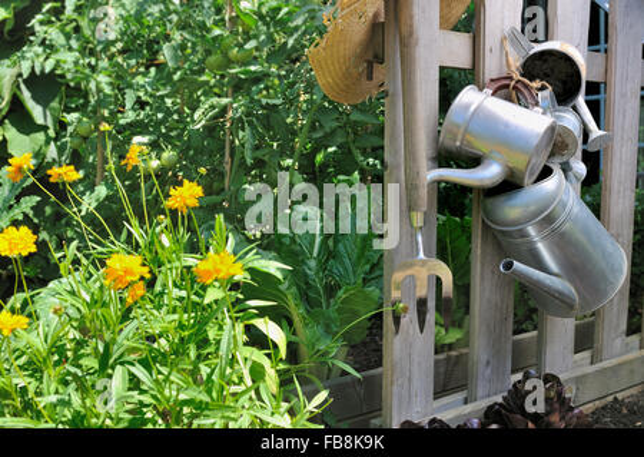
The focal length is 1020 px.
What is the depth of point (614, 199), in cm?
137.7
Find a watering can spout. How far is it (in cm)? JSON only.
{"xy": [471, 174], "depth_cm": 110.9}
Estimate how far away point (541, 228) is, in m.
1.134
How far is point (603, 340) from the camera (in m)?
1.402
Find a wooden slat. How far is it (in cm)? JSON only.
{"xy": [444, 373], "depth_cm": 135.7}
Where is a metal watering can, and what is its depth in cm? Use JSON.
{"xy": [555, 245], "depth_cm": 114.3}
